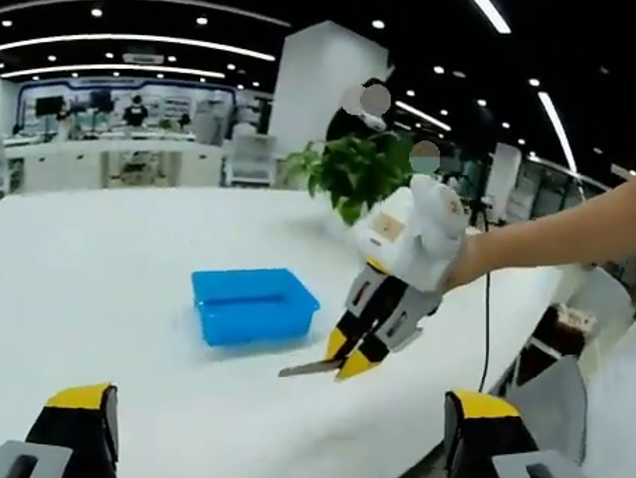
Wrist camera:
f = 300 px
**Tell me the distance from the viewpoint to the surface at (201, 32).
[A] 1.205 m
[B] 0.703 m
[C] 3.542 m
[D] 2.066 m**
[C] 3.542 m

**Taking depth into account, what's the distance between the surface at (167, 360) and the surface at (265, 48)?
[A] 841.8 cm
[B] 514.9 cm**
[B] 514.9 cm

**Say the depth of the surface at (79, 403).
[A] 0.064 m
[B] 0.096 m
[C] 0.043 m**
[A] 0.064 m

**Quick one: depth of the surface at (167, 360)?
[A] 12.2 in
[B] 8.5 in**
[A] 12.2 in

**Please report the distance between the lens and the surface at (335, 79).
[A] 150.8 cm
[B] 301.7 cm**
[B] 301.7 cm

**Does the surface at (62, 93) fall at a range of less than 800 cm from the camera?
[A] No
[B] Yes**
[B] Yes

